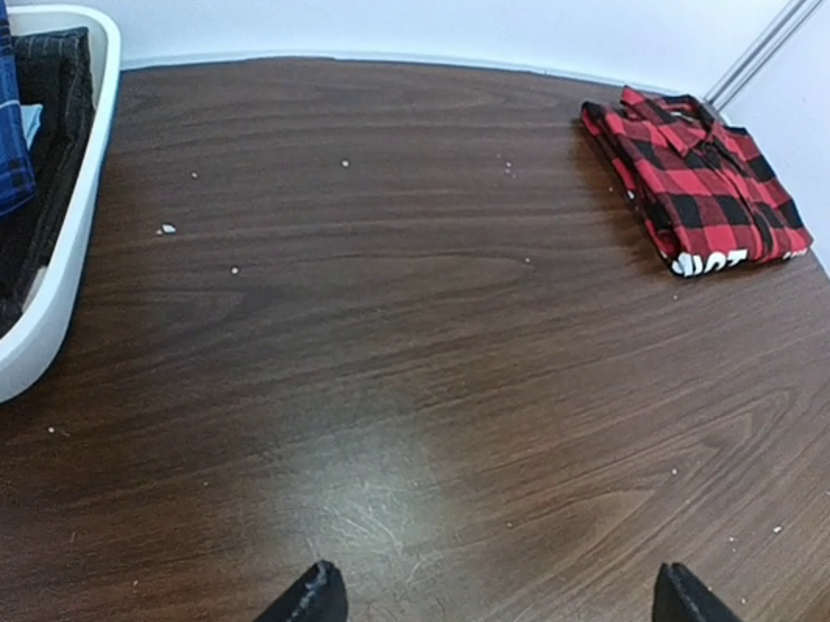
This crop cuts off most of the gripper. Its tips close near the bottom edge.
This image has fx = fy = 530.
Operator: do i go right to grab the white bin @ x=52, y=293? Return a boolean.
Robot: False
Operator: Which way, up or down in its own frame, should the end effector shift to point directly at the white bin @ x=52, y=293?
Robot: up
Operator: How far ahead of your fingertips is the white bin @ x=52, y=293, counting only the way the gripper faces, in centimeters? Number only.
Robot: 9.1
